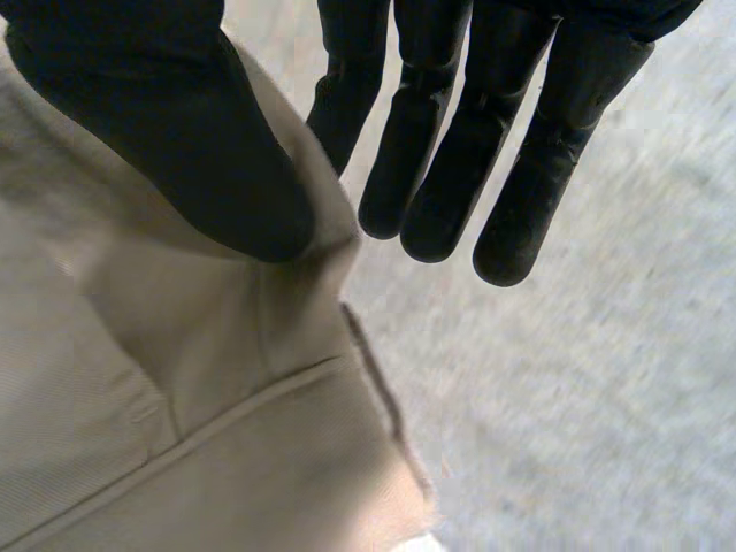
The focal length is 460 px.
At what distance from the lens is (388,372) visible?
0.645 meters

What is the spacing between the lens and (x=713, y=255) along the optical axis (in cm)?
52.4

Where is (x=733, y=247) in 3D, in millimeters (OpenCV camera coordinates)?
(426, -28, 518)

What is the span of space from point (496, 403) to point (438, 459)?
0.368ft

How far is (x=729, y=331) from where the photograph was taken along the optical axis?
516mm

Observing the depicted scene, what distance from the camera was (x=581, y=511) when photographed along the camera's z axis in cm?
55.9

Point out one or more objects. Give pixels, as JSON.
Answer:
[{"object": "shorts", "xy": [171, 438]}]

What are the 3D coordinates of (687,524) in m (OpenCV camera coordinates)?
(0.376, 0.294, 0.523)

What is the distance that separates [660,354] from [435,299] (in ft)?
0.914

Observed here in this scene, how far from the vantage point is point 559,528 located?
22.27 inches

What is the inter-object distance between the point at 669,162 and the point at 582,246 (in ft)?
0.459

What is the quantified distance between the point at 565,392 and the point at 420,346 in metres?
0.193

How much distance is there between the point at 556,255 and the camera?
22.82 inches

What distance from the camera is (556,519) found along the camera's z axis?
1.862ft

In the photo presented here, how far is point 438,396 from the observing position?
0.621 meters
